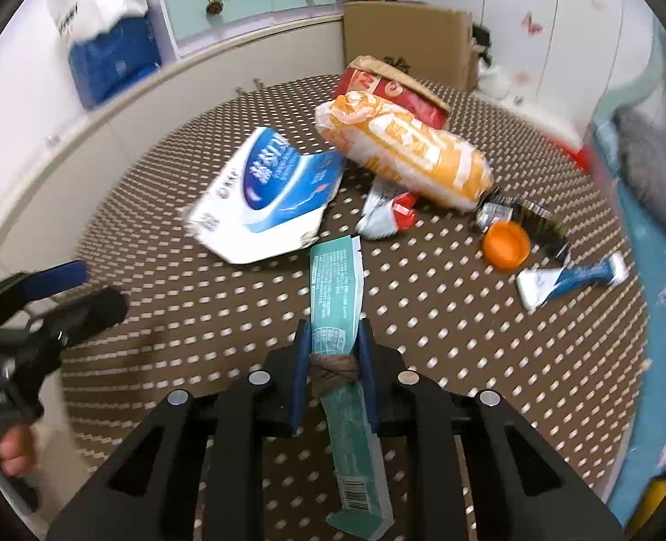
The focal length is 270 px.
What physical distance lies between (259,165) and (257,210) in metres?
0.033

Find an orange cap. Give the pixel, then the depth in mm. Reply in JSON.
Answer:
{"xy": [506, 245], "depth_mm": 139}

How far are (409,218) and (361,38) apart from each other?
0.999 metres

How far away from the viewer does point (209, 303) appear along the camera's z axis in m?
0.144

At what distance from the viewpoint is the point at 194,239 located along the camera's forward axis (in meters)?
0.172

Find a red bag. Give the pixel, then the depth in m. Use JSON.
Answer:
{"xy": [389, 89], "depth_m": 0.175}

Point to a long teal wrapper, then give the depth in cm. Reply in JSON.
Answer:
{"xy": [337, 292], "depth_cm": 12.8}

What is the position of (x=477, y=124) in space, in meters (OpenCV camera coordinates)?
(0.160, -0.161, 0.235)

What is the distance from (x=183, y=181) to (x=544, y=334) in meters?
0.301

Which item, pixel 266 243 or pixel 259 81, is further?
pixel 259 81

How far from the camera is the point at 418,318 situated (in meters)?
0.130

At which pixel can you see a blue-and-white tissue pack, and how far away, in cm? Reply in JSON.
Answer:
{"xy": [272, 187], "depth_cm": 16.3}

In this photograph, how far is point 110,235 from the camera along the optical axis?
0.617ft

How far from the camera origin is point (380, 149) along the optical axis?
0.464 feet

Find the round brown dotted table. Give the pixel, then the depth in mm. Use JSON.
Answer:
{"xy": [464, 340], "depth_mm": 120}

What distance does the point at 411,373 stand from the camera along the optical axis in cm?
7.8

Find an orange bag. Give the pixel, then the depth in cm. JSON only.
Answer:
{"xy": [403, 148], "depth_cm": 13.5}

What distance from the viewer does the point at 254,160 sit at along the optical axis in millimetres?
158

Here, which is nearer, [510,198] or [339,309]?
[339,309]

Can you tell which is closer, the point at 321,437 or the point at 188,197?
the point at 321,437

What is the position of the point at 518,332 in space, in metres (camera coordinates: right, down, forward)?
(0.100, 0.035, 0.118)

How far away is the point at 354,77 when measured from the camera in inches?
7.15

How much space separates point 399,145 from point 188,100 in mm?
591
